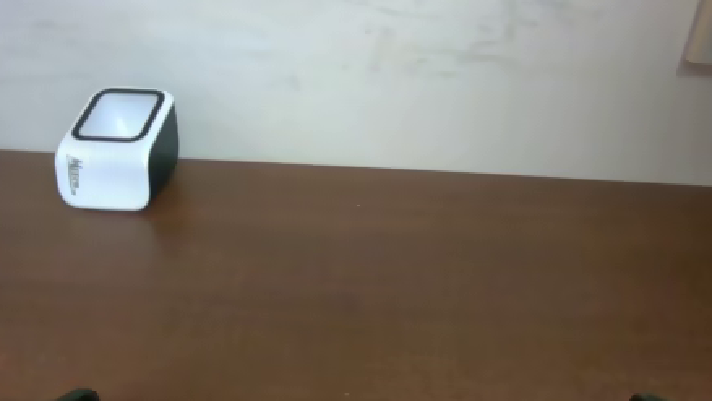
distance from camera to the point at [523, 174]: 0.638 metres
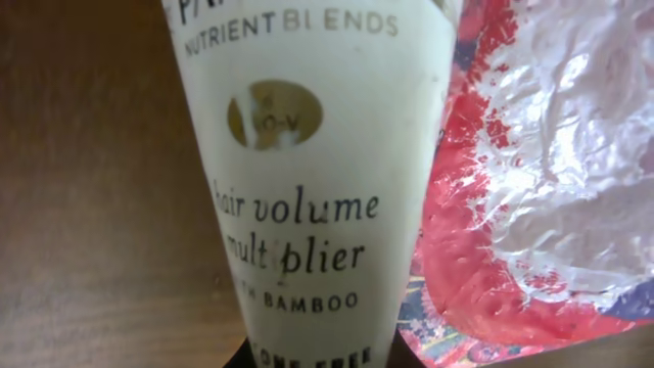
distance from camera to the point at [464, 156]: 0.088 metres
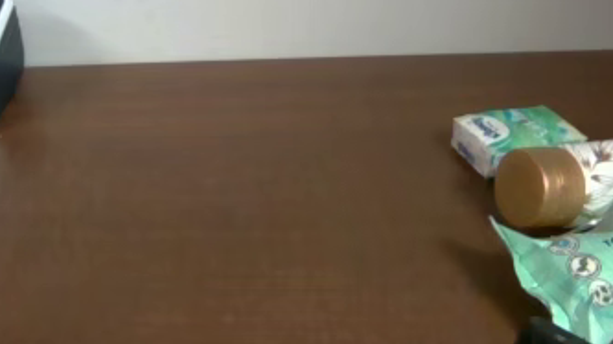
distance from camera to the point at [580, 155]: 0.377 metres
